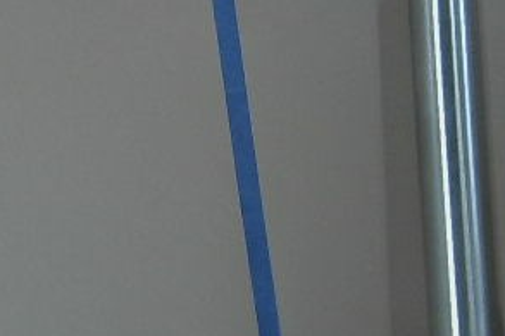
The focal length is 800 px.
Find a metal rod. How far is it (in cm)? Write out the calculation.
Position in the image: (452, 192)
Edge pixels: (422, 199), (484, 197)
Size in pixels = √((484 - 422)² + (199 - 197)²) = 62 px
Actual size ≈ 2.8 cm
Distance = focal length × actual size / size in pixels = 800 × 2.8 / 62 = 36.1 cm
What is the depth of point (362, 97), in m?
0.362
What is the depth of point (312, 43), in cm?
36.1
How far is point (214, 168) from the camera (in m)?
0.363
